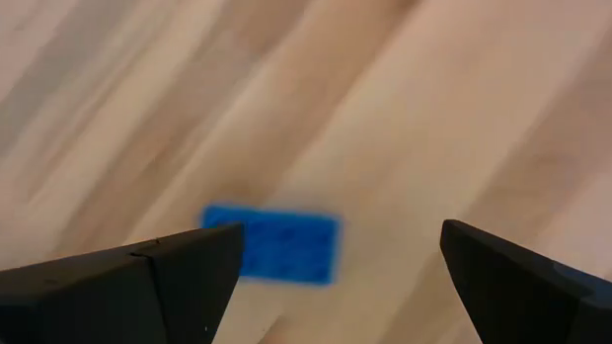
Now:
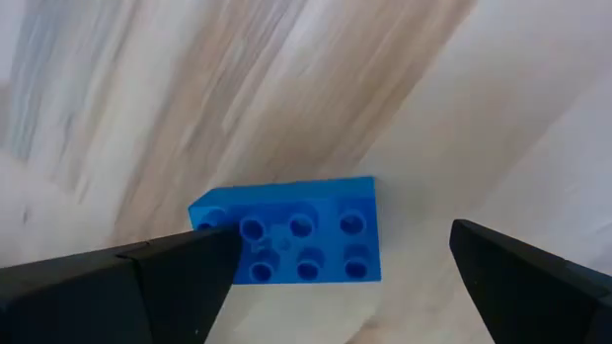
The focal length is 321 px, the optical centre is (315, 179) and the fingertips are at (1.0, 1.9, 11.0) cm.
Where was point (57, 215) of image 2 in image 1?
[1, 225]
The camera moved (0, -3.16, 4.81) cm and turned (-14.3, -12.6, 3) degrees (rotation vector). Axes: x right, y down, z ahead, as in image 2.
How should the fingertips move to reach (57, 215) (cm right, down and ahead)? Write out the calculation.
Same point in image 1: (1, 225)
Lens distortion: small
Corrected for the turn = (1, 225) rotated by (14.3, 12.6, -3) degrees = (118, 155)
Disparity in x = 118 − 57 = 61 px
Pixels from centre = 118 − 315 = -197 px
Depth = (focal length × move right − pixels from centre × move ahead) ÷ disparity = (321 × 0 − (-197) × 4.81) ÷ 61 = (0 − (-947.57)) ÷ 61 = 947.57 ÷ 61 = 15.5 cm
Right of the camera = (x − centre x) × depth ÷ focal length = (57 − 315) × 15.5 ÷ 321 = -12.5 cm
Down from the camera = (y − centre y) × depth ÷ focal length = (215 − 179) × 15.5 ÷ 321 = 1.7 cm
Offset = (right, down, depth) − fingertips = (-12.5, 1.7, 15.5) − (1.0, 1.9, 11.0) = (-13.5, -0.2, 4.5) cm
Between the fingers? no
